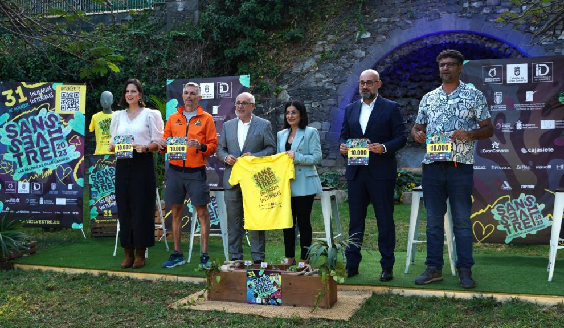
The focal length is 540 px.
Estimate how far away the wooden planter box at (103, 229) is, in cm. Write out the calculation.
Edge pixels: (90, 229), (116, 228)
Physical size ~ 37.2 cm
Apparent size = sqrt((116 - 90)**2 + (229 - 228)**2) = 26 px
Distance = focal length * physical size / apparent size = 540 * 37.2 / 26 = 772.6 cm
